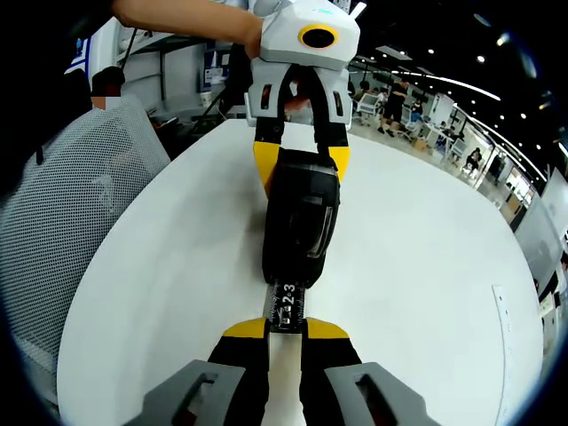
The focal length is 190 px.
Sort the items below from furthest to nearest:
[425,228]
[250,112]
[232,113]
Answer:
1. [232,113]
2. [425,228]
3. [250,112]

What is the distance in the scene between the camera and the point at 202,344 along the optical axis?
0.107 meters

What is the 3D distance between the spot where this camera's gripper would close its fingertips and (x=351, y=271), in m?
0.073

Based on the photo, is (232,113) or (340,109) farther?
(232,113)

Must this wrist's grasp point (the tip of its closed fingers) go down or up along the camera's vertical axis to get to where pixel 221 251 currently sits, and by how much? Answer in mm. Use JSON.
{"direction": "up", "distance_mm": 39}

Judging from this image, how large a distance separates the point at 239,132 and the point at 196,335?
0.397m

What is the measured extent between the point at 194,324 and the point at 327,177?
0.458 feet

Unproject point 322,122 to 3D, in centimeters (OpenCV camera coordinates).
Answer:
(3.2, -9.3, 14.8)

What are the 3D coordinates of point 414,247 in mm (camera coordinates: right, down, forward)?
(157, 25, 192)

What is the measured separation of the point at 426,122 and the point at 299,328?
17.281 ft

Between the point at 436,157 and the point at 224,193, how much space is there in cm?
468.0

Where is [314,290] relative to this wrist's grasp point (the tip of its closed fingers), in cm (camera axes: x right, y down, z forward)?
(1.9, -0.8, 2.5)

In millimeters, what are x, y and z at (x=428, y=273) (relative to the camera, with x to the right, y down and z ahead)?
(161, 54, 165)

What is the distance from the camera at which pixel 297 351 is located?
0.114m

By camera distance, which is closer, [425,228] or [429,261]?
[429,261]

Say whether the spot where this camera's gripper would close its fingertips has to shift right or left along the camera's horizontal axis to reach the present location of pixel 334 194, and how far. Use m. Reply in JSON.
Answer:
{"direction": "right", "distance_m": 0.024}

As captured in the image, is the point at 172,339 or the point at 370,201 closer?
the point at 172,339

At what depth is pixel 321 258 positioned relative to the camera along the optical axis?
0.127 m

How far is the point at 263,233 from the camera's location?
188 mm

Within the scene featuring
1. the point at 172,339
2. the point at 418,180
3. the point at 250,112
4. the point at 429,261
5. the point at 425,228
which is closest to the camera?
the point at 172,339

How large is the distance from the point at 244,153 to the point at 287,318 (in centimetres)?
27.5

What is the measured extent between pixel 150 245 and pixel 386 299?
23.8cm

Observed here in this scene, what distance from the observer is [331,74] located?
127 mm

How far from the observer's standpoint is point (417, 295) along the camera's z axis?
0.147 meters

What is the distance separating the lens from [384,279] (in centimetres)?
16.0

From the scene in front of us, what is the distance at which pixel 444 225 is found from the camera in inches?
9.06

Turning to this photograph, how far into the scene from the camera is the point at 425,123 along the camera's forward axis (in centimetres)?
304.7
